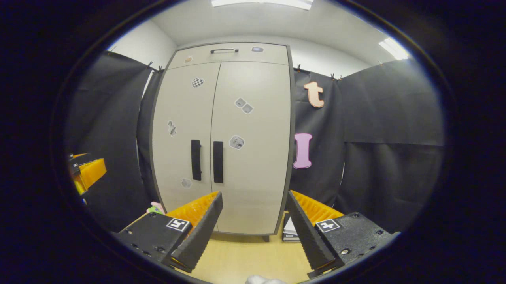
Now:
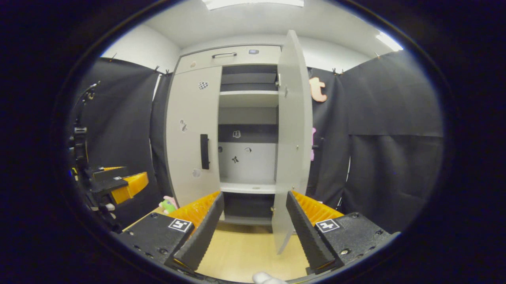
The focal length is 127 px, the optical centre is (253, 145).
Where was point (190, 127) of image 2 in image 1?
[179, 130]
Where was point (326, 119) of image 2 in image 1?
[323, 125]
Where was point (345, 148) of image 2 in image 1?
[340, 155]
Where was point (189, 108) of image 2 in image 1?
[180, 108]
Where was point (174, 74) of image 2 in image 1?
[166, 70]
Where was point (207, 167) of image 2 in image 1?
[198, 178]
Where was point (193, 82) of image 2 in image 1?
[187, 78]
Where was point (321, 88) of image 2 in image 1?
[319, 93]
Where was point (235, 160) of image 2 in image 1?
hidden
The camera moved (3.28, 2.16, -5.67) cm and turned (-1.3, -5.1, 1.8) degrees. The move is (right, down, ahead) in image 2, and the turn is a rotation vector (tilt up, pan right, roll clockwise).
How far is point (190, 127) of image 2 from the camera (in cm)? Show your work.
Same point in image 1: (179, 130)
Lens distortion: too large to triangulate
Depth ≈ 44.4 cm
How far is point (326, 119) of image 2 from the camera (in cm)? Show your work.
Same point in image 1: (323, 125)
Lens distortion: too large to triangulate
Depth ≈ 92.7 cm
